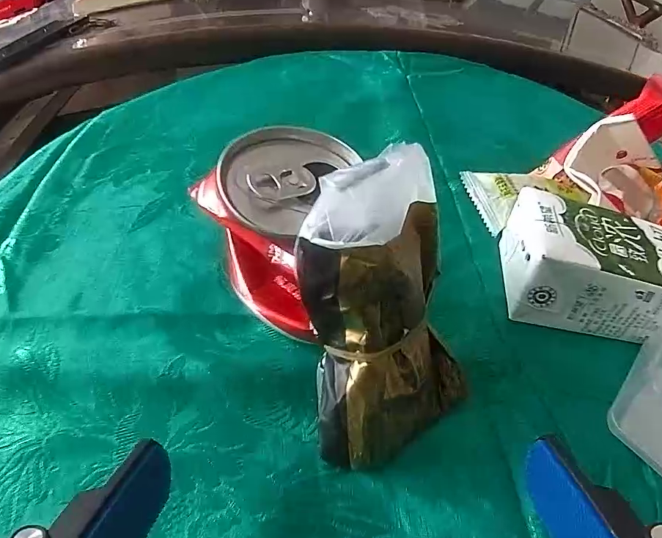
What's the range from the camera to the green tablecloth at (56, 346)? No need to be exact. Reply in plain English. I'd estimate 155 millimetres.
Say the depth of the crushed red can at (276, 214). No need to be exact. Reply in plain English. Maybe 144 millimetres.
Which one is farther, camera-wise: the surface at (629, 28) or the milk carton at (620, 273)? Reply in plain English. The surface at (629, 28) is further.
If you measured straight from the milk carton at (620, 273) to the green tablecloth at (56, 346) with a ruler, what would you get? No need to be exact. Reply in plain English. I'd say 225 millimetres.
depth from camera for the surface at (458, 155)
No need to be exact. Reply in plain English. About 273 millimetres.
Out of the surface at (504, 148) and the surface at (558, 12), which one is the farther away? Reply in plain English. That's the surface at (558, 12).
